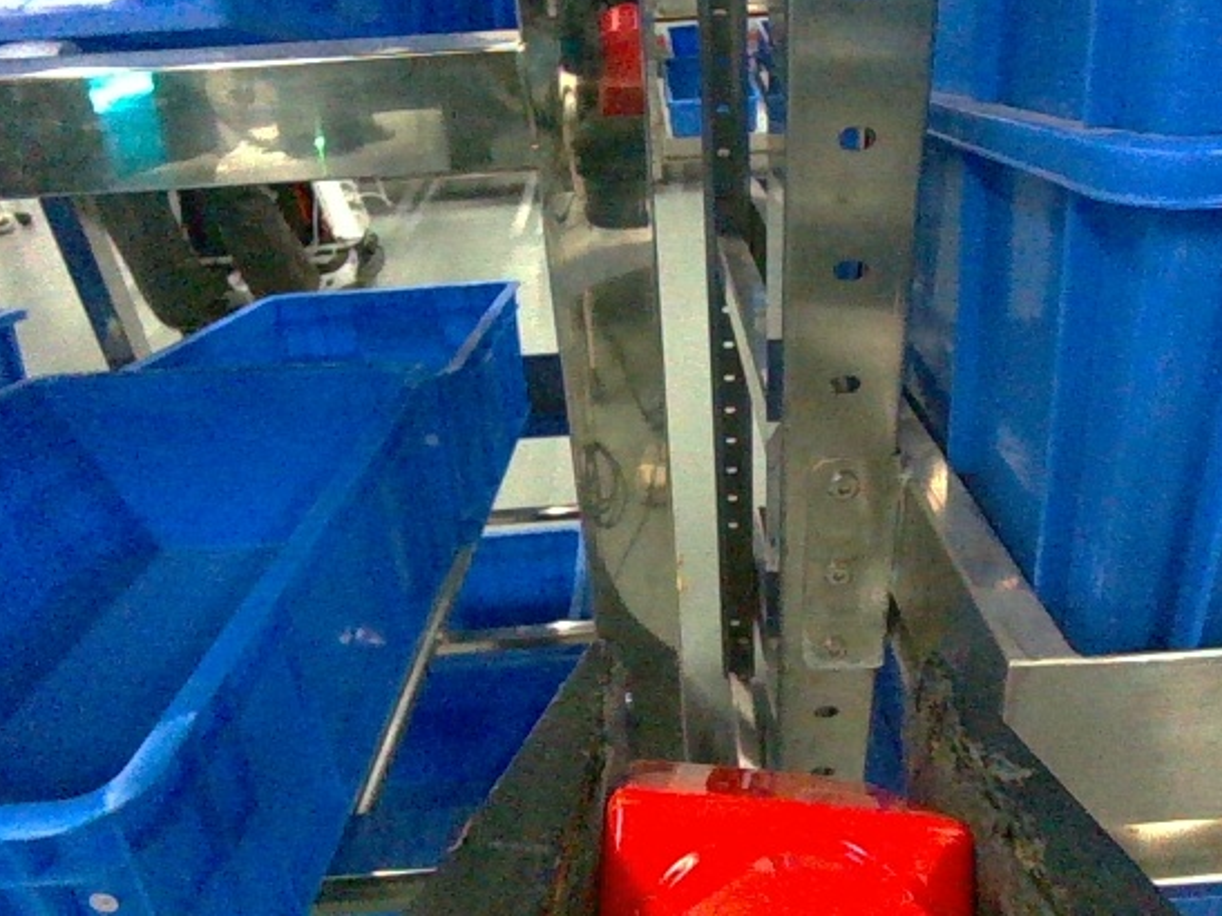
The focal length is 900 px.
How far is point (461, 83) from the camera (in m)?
0.27
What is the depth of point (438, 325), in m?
1.10
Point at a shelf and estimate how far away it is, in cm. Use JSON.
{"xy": [845, 182], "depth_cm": 32.0}
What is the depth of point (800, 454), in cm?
38.3
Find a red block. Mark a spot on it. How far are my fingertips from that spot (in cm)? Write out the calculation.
Where the fingertips would meet: pixel (764, 606), depth ≈ 10.1 cm
Red block: pixel (791, 854), depth ≈ 7.1 cm
Ahead = object depth - fingertip depth = 7.1 - 10.1 = -3.0 cm
Right of the fingertips ≈ -0.1 cm
Down from the fingertips ≈ 1.3 cm
Distance = sqrt(ahead^2 + right^2 + down^2) = sqrt((-3.0)^2 + (-0.1)^2 + 1.3^2) = 3.3 cm
